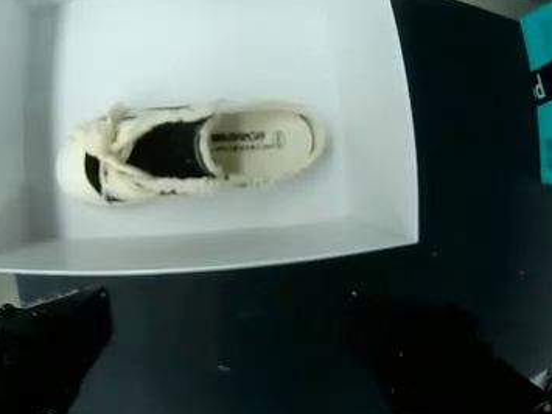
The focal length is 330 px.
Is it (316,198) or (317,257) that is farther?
(316,198)

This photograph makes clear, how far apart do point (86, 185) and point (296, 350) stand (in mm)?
296

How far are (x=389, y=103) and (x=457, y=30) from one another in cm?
27.6

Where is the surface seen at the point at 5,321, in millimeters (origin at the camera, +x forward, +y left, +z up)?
(58, 65, -31)

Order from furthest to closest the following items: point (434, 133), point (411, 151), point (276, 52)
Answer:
point (434, 133), point (276, 52), point (411, 151)

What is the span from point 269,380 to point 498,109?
48.4cm

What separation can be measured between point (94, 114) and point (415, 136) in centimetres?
37.4

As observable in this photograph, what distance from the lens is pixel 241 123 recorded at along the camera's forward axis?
309 millimetres

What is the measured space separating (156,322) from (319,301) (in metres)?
0.187

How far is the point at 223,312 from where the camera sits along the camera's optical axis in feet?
1.151

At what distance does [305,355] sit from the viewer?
14.68 inches

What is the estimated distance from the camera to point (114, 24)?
0.298 metres

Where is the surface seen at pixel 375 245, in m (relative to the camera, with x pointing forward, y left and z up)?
(0.232, -0.073, -0.028)

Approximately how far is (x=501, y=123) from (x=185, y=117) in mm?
440

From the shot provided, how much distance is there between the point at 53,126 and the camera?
300 millimetres

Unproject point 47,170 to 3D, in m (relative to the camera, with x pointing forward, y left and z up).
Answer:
(0.303, 0.255, 0.037)

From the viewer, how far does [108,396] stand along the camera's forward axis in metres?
0.341

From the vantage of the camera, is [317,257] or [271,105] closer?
[317,257]

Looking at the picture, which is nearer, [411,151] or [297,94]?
[411,151]

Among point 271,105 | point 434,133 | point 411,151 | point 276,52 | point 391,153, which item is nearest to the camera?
point 411,151

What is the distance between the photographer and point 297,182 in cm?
34.8

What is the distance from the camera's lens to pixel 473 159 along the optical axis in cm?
38.8

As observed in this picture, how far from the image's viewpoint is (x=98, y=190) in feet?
0.874
